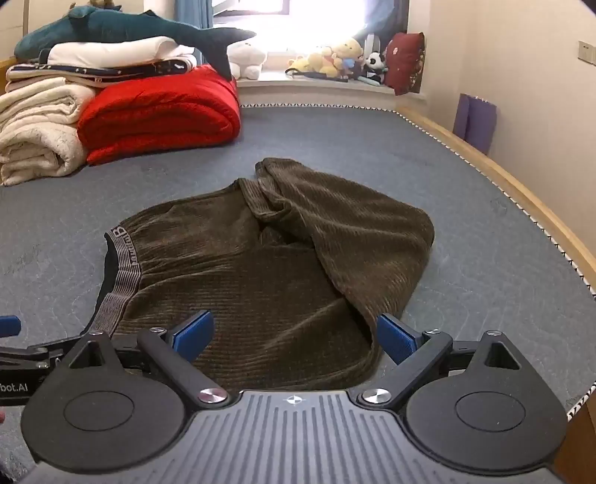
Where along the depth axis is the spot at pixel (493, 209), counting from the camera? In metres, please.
0.591 m
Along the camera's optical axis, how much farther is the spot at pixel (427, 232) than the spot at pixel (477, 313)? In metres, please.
0.077 m
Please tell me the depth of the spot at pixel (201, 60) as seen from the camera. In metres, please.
0.842 m
